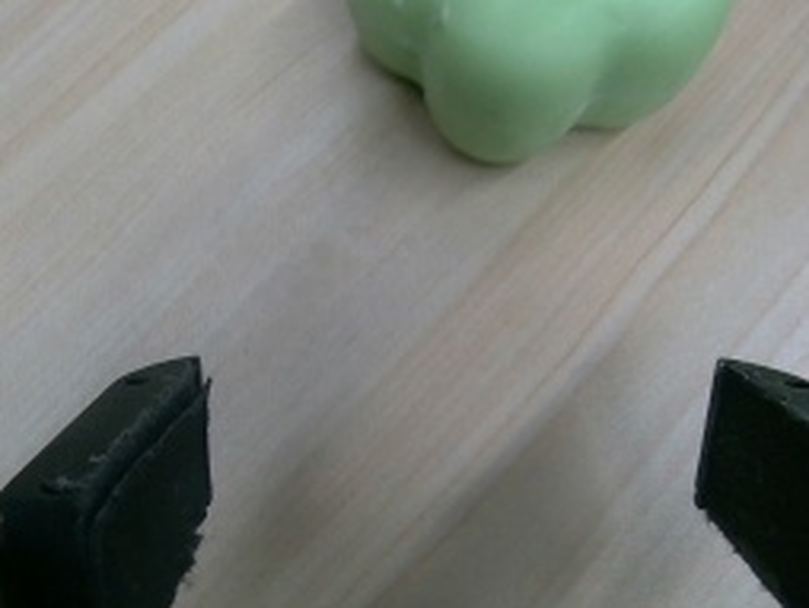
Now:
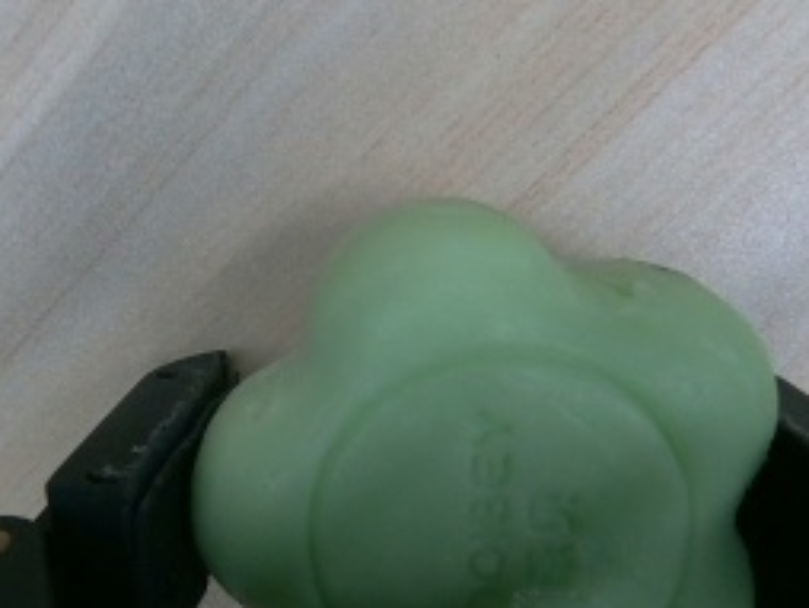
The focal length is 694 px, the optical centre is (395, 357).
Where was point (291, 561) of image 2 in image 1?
[400, 8]
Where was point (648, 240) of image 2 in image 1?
out of view
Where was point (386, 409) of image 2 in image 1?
out of view
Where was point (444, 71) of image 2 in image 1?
out of view
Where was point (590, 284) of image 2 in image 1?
out of view
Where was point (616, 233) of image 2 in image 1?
out of view
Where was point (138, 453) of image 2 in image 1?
on the gripper
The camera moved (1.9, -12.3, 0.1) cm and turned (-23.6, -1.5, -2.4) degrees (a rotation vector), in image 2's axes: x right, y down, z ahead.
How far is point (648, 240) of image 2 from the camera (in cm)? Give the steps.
Same point in image 1: out of view, so can't triangulate
Depth by eye ≈ 9.8 cm
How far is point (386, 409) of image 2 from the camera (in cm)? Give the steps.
Same point in image 1: out of view, so can't triangulate
Depth by eye ≈ 6.4 cm
